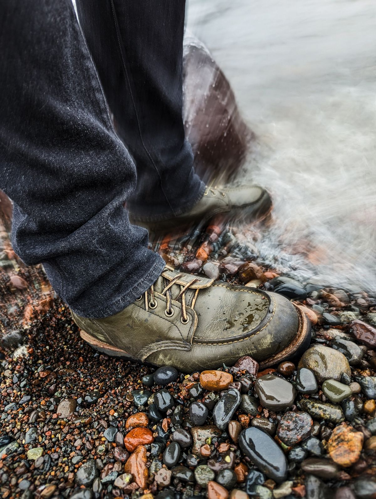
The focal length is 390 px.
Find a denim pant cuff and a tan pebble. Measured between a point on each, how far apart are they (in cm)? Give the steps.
Denim pant cuff: at (129, 294), depth: about 51.3 cm
Tan pebble: at (345, 445), depth: about 41.4 cm
Difference in the image plane: about 28.3 cm
Depth difference = 51.3 - 41.4 = 9.9 cm
Total distance = sqrt(difference in the image plane^2 + depth difference^2) = sqrt(28.3^2 + 9.9^2) = 30.0 cm
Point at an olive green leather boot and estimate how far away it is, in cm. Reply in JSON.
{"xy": [200, 325], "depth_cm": 52.9}
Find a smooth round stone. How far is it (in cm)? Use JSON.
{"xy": [264, 453], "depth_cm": 42.9}
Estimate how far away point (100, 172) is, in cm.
45.5
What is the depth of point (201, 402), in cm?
49.6
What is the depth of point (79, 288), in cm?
48.8
